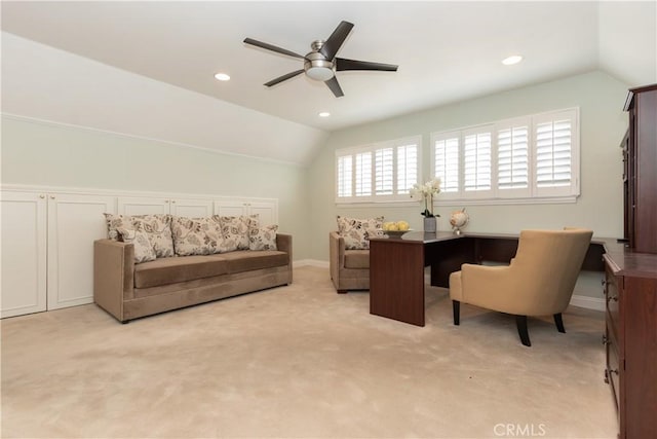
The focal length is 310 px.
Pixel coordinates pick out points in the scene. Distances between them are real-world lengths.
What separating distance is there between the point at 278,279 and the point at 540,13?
12.2ft

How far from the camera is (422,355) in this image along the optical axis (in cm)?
220

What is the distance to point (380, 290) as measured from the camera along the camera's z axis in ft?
10.1

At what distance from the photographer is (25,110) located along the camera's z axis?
307 cm

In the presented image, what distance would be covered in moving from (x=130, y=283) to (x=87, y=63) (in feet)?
6.91

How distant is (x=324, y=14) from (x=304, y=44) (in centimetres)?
46

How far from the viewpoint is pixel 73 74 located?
2.98m

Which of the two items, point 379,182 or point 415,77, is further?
point 379,182

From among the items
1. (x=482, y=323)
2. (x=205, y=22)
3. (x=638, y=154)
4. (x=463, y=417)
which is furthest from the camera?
(x=482, y=323)

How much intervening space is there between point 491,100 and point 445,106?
58cm

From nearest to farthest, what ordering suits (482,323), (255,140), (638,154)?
(638,154)
(482,323)
(255,140)

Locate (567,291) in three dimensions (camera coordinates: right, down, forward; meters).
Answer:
(1.86, 0.56, 2.42)

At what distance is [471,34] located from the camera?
254cm

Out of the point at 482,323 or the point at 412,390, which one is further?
the point at 482,323

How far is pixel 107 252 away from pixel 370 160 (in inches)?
148

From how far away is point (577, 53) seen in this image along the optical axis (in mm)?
2875

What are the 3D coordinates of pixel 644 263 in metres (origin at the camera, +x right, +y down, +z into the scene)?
(1.45, 0.20, 1.44)

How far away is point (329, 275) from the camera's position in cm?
509

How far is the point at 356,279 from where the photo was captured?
13.0ft

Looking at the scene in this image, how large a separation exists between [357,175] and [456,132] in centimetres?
171

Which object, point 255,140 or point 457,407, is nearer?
point 457,407

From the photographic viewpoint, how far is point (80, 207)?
347cm

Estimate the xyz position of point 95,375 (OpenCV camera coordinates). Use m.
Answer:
(-1.43, 0.96, 1.91)
